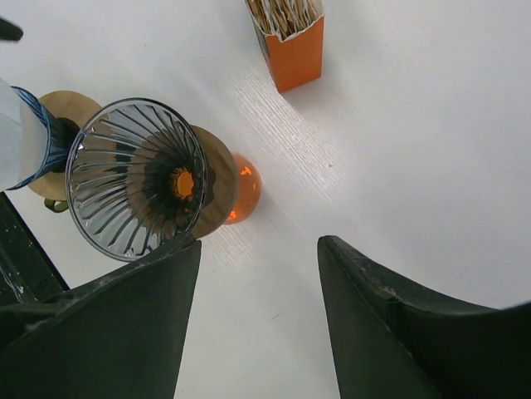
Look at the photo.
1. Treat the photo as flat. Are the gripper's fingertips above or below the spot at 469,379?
above
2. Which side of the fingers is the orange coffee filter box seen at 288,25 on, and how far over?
right: 2.3 cm
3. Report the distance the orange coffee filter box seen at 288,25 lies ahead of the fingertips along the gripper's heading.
roughly 21.1 cm
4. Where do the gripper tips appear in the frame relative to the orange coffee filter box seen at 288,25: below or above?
below
